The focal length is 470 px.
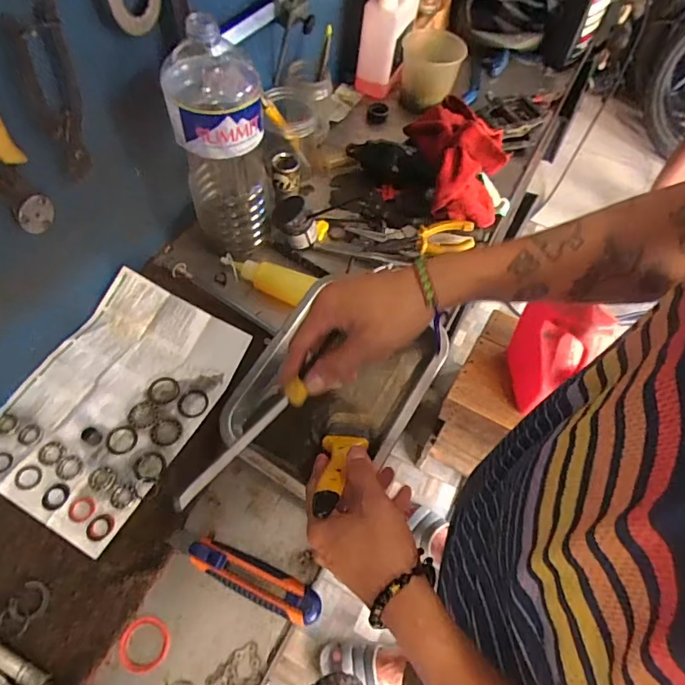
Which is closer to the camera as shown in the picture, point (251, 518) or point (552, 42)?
point (251, 518)

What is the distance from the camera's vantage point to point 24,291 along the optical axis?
2.087 ft

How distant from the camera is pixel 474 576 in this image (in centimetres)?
41.4

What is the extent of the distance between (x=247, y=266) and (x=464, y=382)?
2.303ft

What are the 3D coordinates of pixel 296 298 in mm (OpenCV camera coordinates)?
(-65, -62, 664)

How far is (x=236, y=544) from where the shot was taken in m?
0.50

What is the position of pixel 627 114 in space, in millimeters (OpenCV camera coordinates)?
(1379, -1102, 2270)

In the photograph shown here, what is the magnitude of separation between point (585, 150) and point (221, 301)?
2.24 m

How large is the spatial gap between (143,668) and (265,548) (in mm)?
149

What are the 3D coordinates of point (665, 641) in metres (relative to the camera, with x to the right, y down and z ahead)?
(0.138, 0.128, 0.200)

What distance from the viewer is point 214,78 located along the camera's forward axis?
533 millimetres

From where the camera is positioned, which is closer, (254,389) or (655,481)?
(655,481)

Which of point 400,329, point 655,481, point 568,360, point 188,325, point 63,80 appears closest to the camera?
point 655,481

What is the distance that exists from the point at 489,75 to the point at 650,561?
41.99 inches

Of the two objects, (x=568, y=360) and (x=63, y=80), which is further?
(x=568, y=360)

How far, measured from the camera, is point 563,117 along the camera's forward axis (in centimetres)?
115.7

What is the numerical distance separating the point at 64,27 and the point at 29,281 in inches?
13.29

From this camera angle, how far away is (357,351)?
37.3 cm

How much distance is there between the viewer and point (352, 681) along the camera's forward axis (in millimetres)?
848

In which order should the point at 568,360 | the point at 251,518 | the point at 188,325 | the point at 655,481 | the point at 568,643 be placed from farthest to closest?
the point at 568,360, the point at 188,325, the point at 251,518, the point at 568,643, the point at 655,481

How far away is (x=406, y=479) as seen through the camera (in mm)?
1430

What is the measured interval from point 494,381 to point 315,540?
885 mm

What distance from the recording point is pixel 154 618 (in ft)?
1.51
